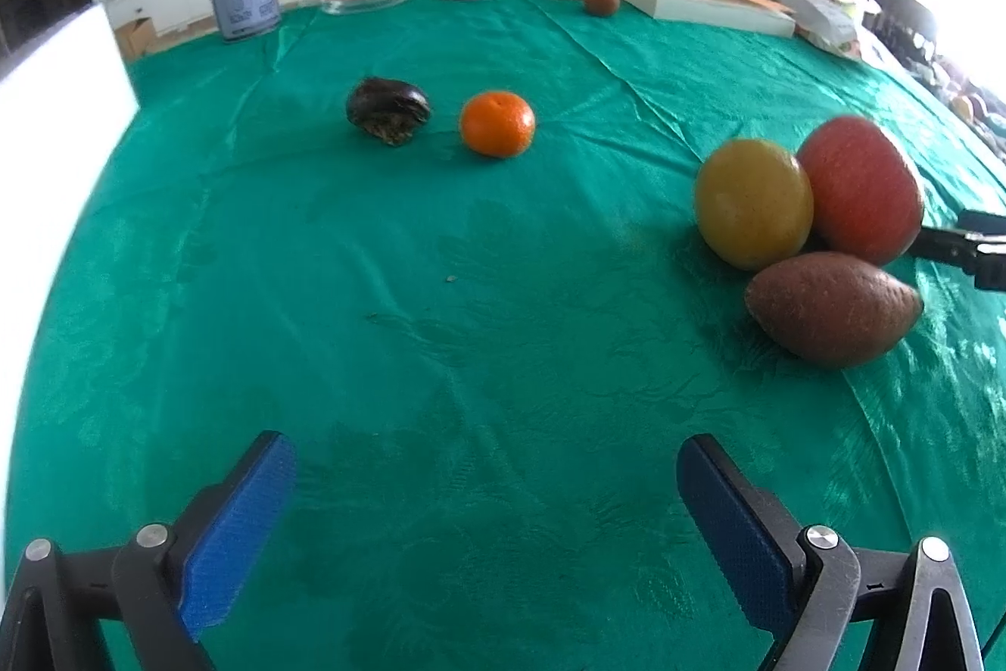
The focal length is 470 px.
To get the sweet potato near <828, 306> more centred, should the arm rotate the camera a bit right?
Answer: Yes
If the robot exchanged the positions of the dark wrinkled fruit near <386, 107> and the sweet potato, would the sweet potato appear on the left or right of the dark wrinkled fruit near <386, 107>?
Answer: Left
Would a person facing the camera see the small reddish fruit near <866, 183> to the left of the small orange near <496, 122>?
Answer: Yes
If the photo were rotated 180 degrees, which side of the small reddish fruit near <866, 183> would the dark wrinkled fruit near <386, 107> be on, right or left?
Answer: Right
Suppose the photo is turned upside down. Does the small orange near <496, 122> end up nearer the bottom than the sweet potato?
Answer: Yes
